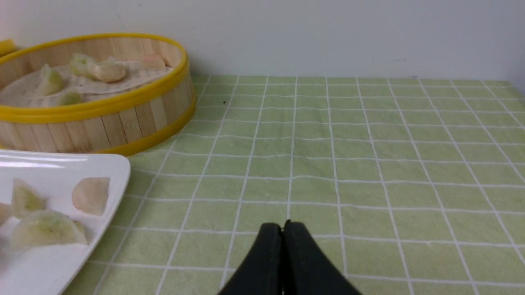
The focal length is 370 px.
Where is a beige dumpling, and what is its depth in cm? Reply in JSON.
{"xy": [90, 191], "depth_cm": 34.5}
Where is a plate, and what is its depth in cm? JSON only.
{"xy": [39, 269], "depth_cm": 29.0}
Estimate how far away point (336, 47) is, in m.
0.572
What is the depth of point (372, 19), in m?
0.540
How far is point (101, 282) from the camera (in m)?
0.285
